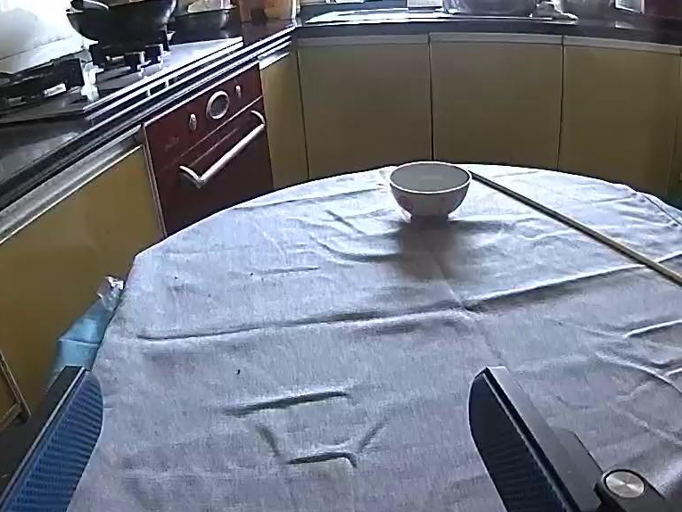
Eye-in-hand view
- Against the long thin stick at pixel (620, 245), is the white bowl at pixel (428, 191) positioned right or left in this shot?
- left
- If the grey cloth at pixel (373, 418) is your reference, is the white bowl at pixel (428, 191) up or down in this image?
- up
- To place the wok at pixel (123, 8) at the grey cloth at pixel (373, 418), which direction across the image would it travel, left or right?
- right
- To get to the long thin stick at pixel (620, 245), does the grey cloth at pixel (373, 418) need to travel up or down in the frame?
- up
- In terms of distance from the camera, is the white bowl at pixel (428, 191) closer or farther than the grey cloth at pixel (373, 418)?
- farther
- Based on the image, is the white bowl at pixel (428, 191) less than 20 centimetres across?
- yes
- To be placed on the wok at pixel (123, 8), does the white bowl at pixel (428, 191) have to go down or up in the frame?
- up
